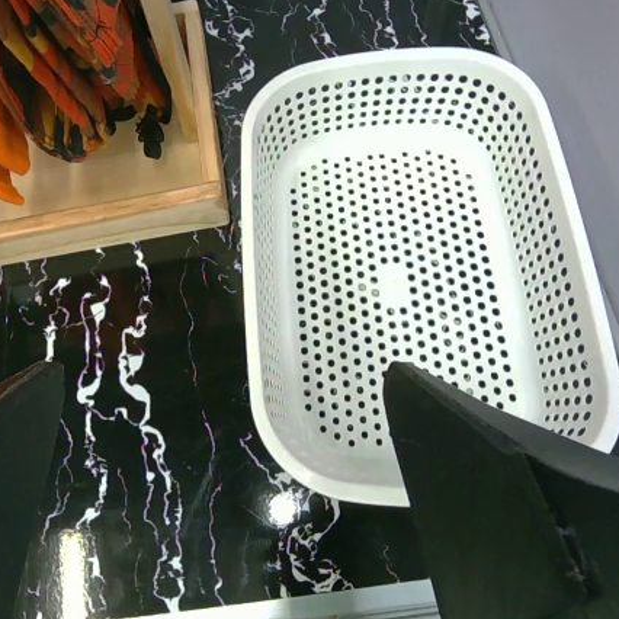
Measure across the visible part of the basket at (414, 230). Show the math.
Physical span ≈ 24.7 cm
Edge pixels: (246, 309), (585, 233)
Span in the image = √((585 − 246)² + (309 − 233)²) = 347 px
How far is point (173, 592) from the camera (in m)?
0.43
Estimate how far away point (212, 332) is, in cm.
50.0
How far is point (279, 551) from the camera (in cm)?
43.2
